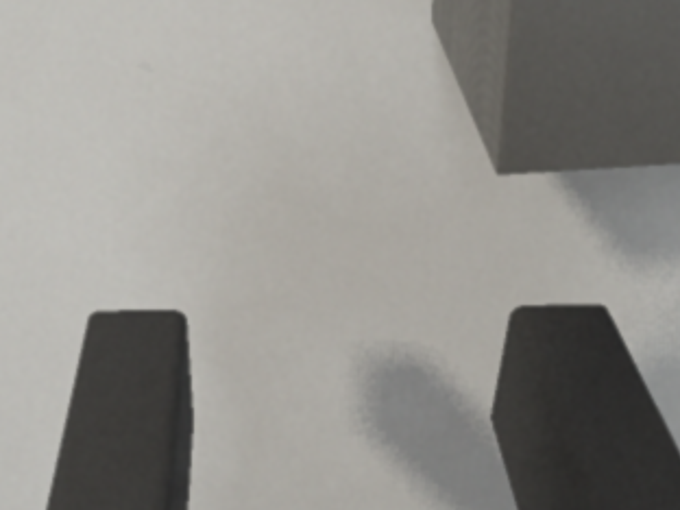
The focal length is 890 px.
For the spot at pixel x=284, y=59 versus the spot at pixel x=199, y=460, the deeper object is the spot at pixel x=199, y=460.
For the spot at pixel x=94, y=262 versus the spot at pixel x=238, y=408, the deeper object is the spot at pixel x=238, y=408.
For the spot at pixel x=467, y=474 versus the spot at pixel x=33, y=83, the deeper object is the spot at pixel x=467, y=474.
From the spot at pixel x=467, y=474 to the spot at pixel x=415, y=142 it is 78 mm.
